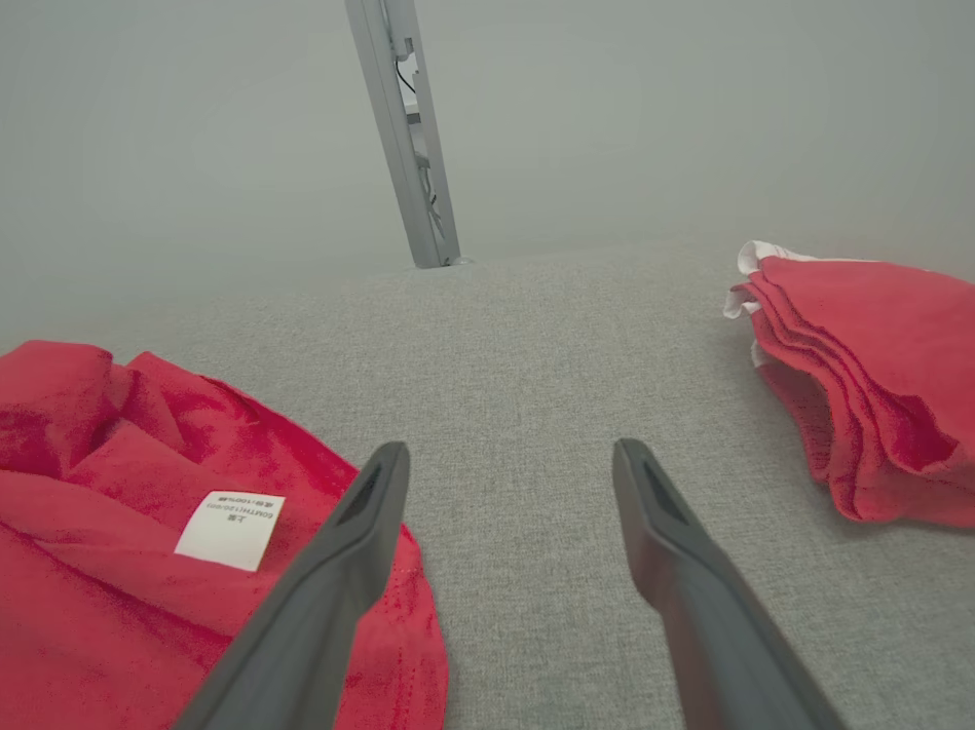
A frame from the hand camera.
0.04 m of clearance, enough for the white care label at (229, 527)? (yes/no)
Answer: Yes
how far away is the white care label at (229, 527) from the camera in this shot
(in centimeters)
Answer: 16.5
